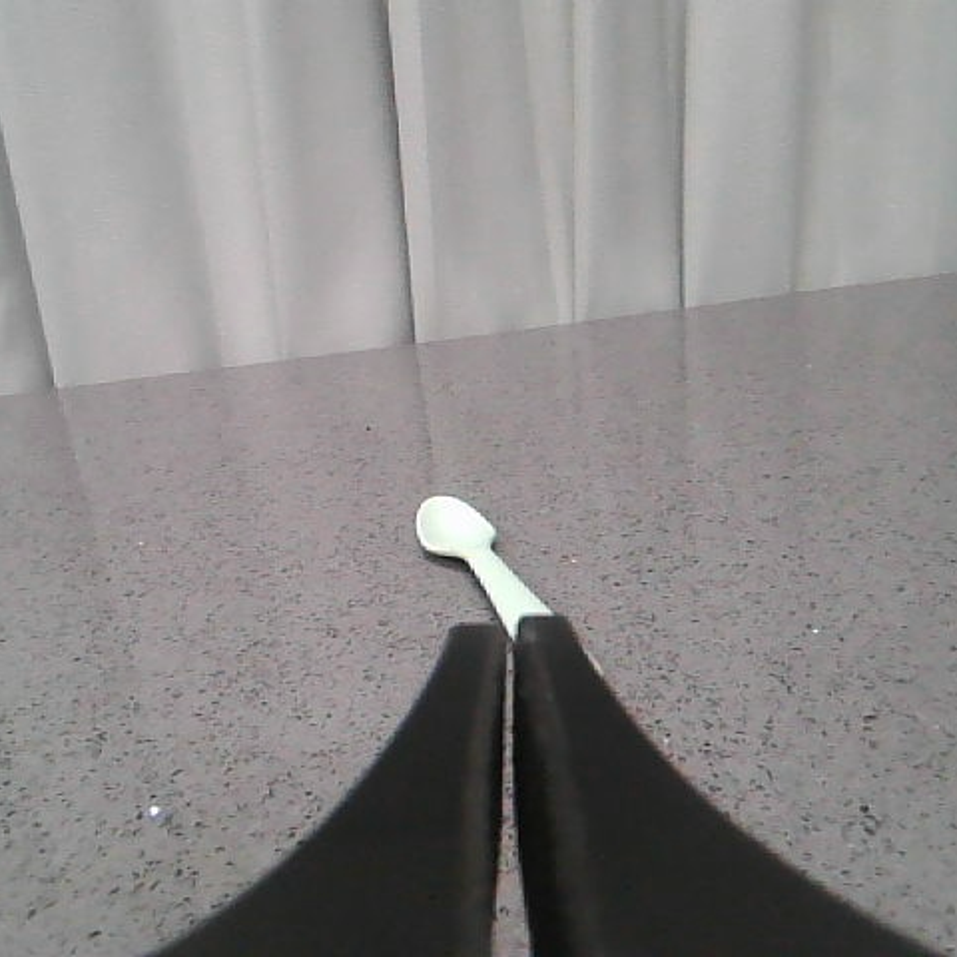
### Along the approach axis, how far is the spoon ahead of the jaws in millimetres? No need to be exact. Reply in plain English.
292 mm from the fingertips.

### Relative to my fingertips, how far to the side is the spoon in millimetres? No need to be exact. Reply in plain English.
Probably 17 mm to the left.

